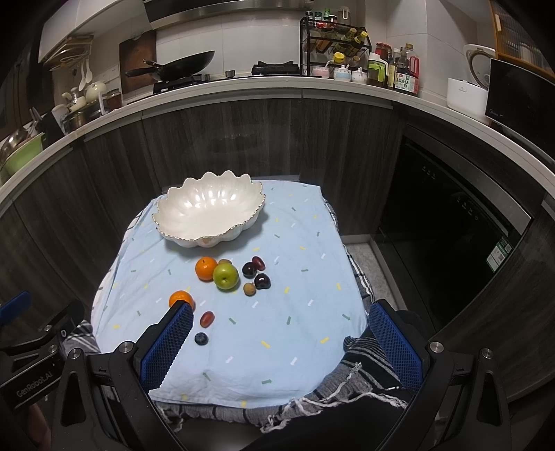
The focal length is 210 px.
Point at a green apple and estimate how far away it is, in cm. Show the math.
Position in the image: (226, 274)
Endpoints: (223, 263), (228, 289)
Size in pixels = sqrt((228 - 223)^2 + (289 - 263)^2) = 26 px
Physical size ≈ 4.8 cm
Distance from the camera = focal length * physical size / size in pixels = 210 * 4.8 / 26 = 38.8 cm
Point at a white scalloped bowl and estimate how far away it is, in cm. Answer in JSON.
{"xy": [207, 212], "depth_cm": 55.6}
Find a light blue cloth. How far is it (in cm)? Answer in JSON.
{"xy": [274, 343], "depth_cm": 30.4}
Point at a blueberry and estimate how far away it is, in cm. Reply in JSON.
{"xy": [201, 339], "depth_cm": 29.5}
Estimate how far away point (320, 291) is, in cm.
37.4
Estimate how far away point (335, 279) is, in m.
0.391
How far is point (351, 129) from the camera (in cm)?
69.2
